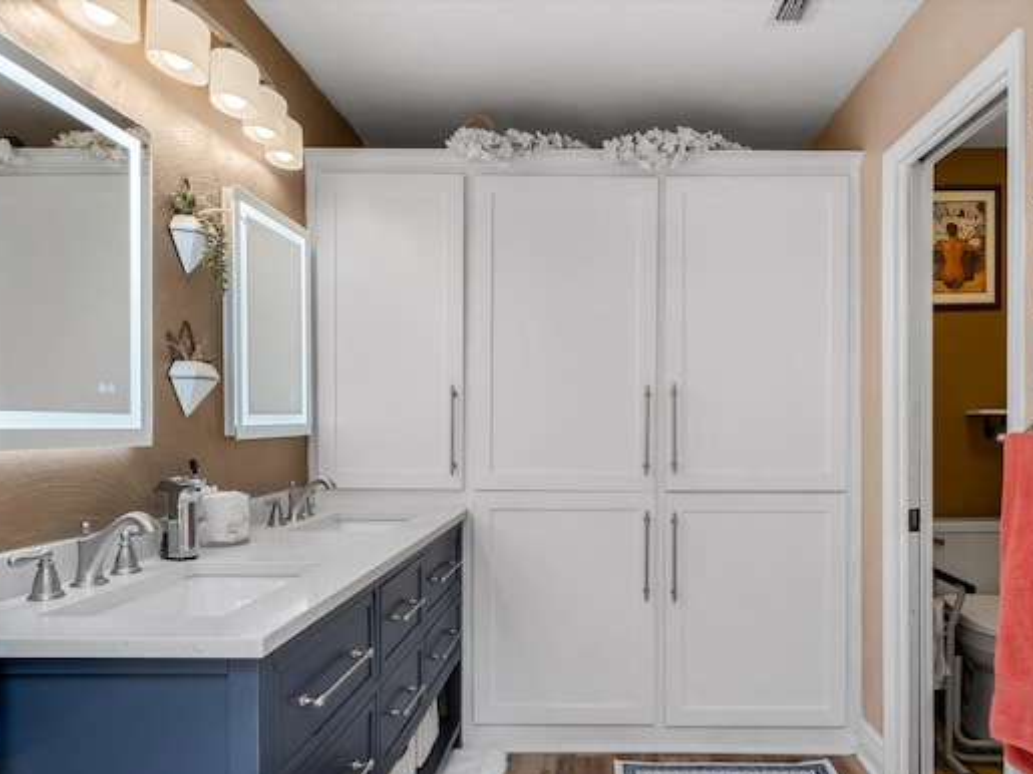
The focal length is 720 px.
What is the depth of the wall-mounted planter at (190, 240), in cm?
187.6
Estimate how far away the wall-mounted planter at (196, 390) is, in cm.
189.5
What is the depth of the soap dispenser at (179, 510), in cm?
174.0
